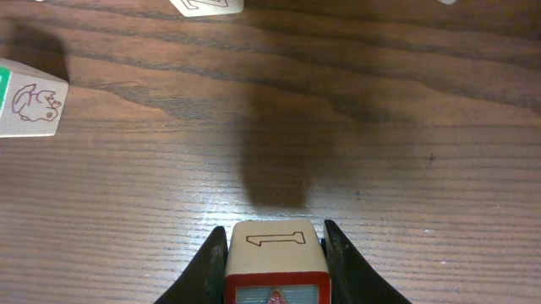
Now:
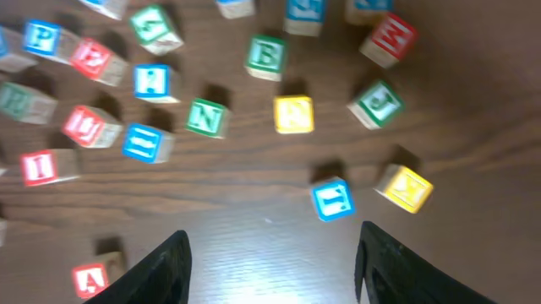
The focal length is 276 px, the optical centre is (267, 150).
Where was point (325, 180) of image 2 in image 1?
out of view
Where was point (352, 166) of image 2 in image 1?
out of view
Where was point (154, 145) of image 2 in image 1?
out of view
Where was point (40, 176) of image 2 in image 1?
out of view
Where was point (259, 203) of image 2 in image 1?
out of view
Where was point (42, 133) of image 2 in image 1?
out of view
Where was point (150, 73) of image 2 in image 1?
out of view
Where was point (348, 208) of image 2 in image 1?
out of view
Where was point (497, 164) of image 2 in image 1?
out of view
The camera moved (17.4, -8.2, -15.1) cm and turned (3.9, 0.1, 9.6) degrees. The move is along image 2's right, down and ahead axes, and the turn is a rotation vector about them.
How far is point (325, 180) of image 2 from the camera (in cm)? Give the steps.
Same point in image 1: out of view, so can't triangulate
Depth by eye ≈ 26.3 cm
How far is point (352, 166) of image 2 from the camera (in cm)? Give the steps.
Same point in image 1: out of view, so can't triangulate
Depth by eye ≈ 26.8 cm
